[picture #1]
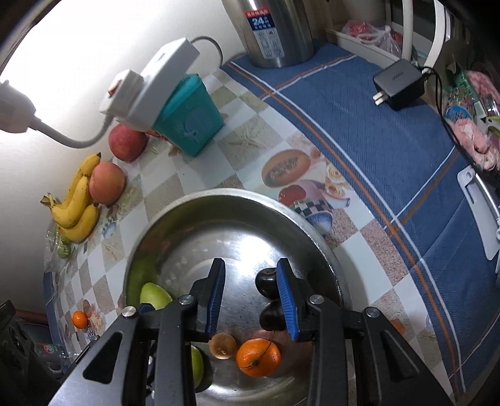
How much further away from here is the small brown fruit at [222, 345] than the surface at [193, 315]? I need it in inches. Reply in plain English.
Approximately 2.6 inches.
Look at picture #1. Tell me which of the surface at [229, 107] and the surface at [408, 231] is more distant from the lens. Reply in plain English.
I'd go with the surface at [229, 107].
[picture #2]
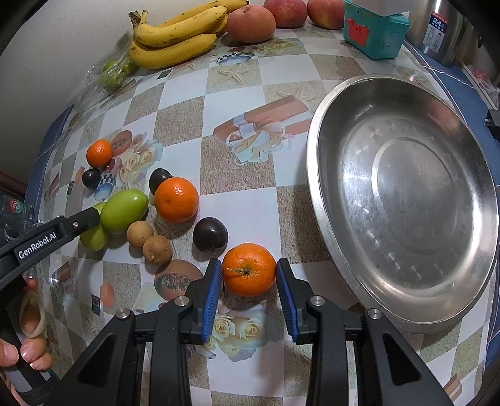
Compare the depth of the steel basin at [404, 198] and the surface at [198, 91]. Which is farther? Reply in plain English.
The surface at [198, 91] lies farther out.
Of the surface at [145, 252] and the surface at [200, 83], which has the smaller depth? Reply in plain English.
The surface at [145, 252], I think.
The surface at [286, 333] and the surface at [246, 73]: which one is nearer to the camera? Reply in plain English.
The surface at [286, 333], it seems.
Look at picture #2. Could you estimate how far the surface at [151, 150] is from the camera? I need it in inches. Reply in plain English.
It's roughly 7.8 inches from the lens.
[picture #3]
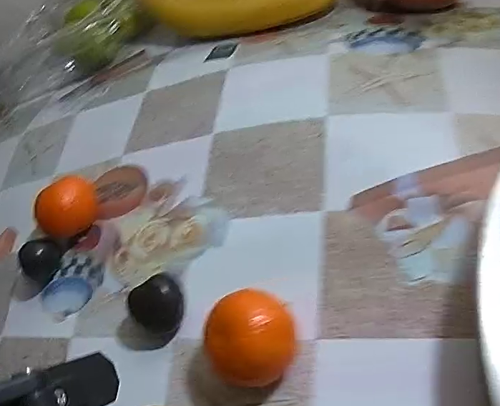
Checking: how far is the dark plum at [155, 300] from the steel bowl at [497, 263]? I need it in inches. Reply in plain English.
approx 5.4 inches
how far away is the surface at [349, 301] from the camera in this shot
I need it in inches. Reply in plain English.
6.9 inches.
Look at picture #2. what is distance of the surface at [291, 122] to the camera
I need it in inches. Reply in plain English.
6.8 inches or so.
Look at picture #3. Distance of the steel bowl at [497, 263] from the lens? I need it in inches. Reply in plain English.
Roughly 5.2 inches from the viewpoint.
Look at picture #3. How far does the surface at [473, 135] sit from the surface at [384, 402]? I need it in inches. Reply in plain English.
Just about 5.5 inches.
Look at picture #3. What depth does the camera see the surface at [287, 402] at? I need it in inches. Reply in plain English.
6.2 inches, roughly.
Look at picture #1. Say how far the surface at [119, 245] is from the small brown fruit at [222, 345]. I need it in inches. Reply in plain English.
About 8.7 inches, straight-line.
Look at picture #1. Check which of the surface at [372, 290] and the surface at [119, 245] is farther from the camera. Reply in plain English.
The surface at [119, 245] is farther.
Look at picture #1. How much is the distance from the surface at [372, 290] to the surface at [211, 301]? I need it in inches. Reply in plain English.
~5.3 inches
